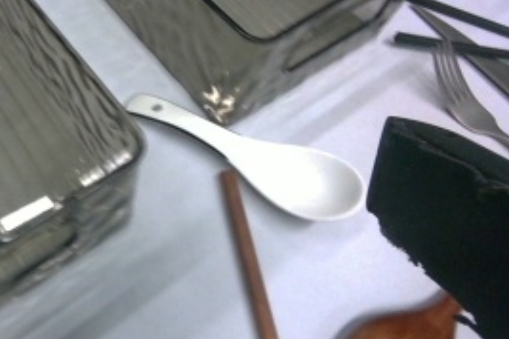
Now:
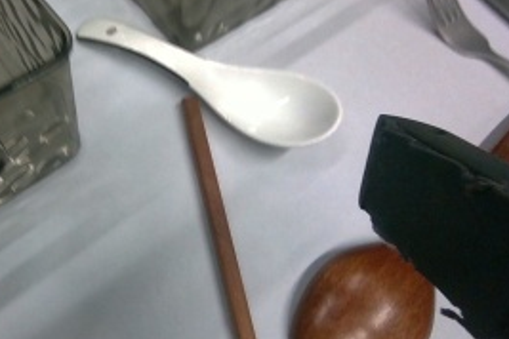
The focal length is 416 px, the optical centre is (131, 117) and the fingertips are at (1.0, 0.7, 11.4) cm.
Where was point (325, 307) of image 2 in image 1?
out of view
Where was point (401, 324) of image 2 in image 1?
out of view
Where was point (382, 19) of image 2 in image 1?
[397, 97]
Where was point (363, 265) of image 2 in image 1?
[388, 334]
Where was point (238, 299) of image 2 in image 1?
out of view
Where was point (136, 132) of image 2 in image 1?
[179, 200]
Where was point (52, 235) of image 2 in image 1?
[109, 295]
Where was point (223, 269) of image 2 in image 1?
[263, 333]
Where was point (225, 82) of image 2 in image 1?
[260, 158]
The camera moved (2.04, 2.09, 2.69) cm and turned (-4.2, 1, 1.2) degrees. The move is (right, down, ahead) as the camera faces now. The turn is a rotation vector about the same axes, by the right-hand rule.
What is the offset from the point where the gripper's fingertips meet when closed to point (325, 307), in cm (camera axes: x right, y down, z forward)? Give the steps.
Match in image 1: out of view, so can't triangulate
Depth: about 15.3 cm
Right of the camera = (x - centre x) * depth / focal length = (325 - 131) * 15.3 / 416 = 7.1 cm
Down from the camera = (y - centre y) * depth / focal length = (307 - 117) * 15.3 / 416 = 7.0 cm
Offset = (right, down, depth) - fingertips = (7.1, 7.0, 15.3) - (1.0, 0.7, 11.4) = (6.1, 6.3, 3.9) cm
Would the fingertips close on that exact spot? no
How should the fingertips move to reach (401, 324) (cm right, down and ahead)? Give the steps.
Match in image 1: out of view, so can't triangulate
Depth: about 15.0 cm
Right of the camera: about 9.8 cm
Down from the camera: about 7.6 cm
Offset = (right, down, depth) - fingertips = (9.8, 7.6, 15.0) - (1.0, 0.7, 11.4) = (8.8, 6.9, 3.6) cm
Would the fingertips close on that exact spot? no
